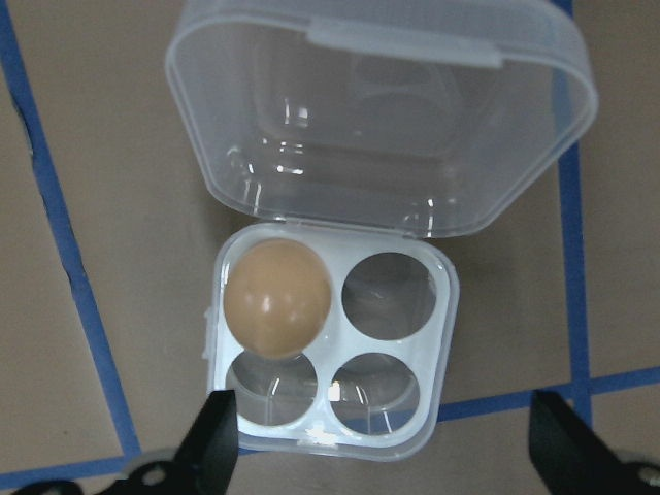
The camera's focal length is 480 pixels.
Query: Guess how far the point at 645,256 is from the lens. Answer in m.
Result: approx. 0.234 m
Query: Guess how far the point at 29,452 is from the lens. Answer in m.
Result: approx. 0.255 m
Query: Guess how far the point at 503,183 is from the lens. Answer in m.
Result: approx. 0.224 m
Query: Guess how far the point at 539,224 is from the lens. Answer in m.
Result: approx. 0.230 m
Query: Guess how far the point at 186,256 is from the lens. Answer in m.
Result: approx. 0.231 m
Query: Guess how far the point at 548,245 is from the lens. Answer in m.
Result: approx. 0.232 m
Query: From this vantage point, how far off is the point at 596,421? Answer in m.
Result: approx. 0.256 m
